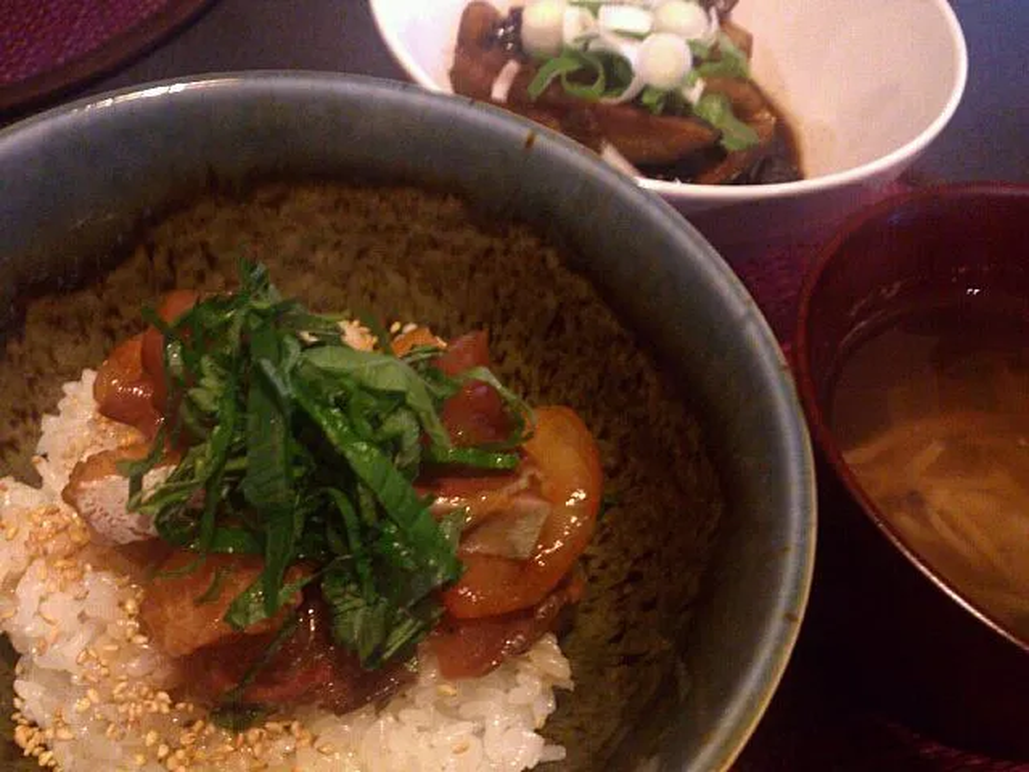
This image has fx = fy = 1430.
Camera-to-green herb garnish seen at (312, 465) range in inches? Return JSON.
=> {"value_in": 9.5}
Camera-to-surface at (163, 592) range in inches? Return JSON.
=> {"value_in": 9.7}
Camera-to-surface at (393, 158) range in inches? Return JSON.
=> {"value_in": 10.8}
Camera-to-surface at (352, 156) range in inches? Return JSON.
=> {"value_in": 10.8}
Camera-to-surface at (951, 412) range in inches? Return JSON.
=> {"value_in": 11.6}
